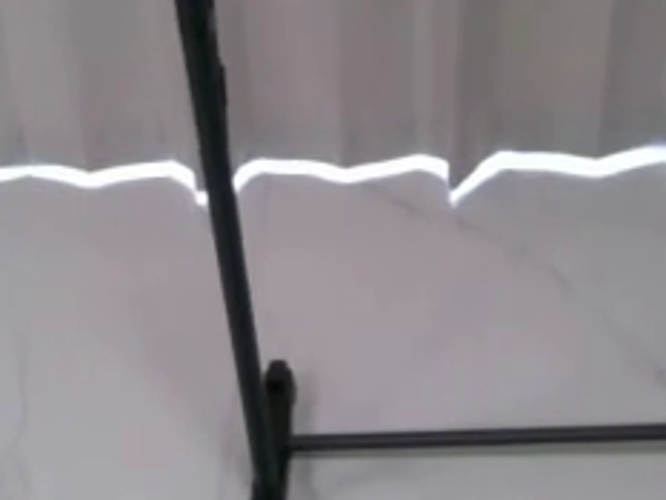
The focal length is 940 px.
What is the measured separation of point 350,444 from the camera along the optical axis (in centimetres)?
107.2

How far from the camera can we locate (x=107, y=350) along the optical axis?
1231mm

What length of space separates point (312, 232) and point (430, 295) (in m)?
0.228

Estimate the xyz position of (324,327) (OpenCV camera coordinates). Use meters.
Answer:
(-0.013, 0.104, 1.269)

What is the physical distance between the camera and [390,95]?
1.535 meters

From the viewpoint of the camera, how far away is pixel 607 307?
1.290 metres

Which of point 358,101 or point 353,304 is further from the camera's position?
point 358,101

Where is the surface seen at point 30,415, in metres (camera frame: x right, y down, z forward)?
(-0.375, 0.206, 1.132)

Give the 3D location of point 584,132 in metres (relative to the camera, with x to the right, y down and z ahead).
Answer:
(0.411, -0.194, 1.558)

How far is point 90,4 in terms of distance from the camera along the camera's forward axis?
1.434 meters

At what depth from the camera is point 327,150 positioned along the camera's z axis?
5.228 ft

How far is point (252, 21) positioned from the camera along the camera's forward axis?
1.477 metres

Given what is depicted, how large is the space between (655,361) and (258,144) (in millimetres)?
733

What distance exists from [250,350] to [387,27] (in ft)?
2.533

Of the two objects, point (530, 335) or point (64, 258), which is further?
point (64, 258)

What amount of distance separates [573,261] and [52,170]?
88.4 cm

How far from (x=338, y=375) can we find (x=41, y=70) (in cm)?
74.7

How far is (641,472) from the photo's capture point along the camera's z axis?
105.2 centimetres

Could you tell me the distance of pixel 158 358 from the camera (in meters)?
1.223

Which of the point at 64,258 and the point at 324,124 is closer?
the point at 64,258

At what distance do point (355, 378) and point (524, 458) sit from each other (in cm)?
23.2

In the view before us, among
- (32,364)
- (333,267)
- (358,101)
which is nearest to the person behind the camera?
(32,364)

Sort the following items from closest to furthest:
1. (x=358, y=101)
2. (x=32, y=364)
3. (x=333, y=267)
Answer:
(x=32, y=364) < (x=333, y=267) < (x=358, y=101)
